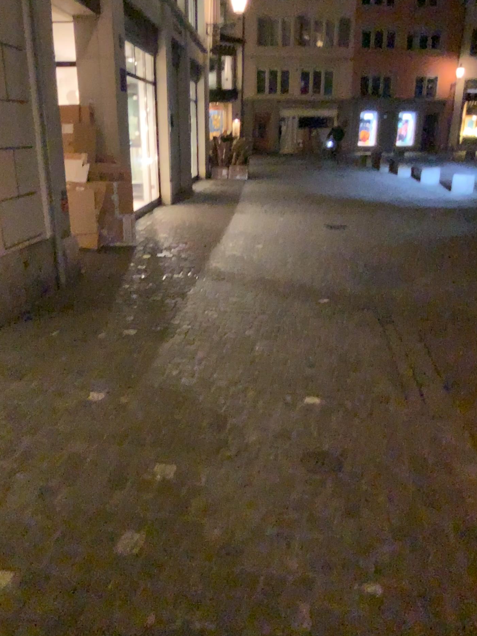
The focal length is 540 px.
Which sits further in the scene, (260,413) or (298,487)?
(260,413)

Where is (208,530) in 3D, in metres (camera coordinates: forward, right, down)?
(1.97, -0.11, 0.77)

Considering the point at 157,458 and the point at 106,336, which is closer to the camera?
the point at 157,458

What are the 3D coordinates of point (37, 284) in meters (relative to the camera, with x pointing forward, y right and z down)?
(4.48, -1.67, -0.27)

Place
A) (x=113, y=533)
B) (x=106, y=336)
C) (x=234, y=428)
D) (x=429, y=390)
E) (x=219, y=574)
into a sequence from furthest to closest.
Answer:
(x=106, y=336)
(x=429, y=390)
(x=234, y=428)
(x=113, y=533)
(x=219, y=574)

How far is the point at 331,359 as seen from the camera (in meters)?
3.57

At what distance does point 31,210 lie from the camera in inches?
171

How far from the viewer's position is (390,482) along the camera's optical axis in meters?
2.28

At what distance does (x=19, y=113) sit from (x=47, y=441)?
2.75 meters

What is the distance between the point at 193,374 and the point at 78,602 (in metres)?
1.71

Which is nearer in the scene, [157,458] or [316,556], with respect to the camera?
[316,556]

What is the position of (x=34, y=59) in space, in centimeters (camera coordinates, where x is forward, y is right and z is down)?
(419, -159, -202)

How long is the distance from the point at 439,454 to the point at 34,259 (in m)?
3.40

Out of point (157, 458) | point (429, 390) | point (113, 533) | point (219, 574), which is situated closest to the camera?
point (219, 574)

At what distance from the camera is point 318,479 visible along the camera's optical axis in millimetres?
2284

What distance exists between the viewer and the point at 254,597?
1699 millimetres

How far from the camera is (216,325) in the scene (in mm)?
4079

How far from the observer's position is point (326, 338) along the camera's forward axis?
3922 millimetres

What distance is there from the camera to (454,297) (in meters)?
4.83

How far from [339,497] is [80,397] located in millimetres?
1496

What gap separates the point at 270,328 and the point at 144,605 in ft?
8.51

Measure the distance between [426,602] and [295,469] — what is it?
0.77 metres

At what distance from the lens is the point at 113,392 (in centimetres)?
300
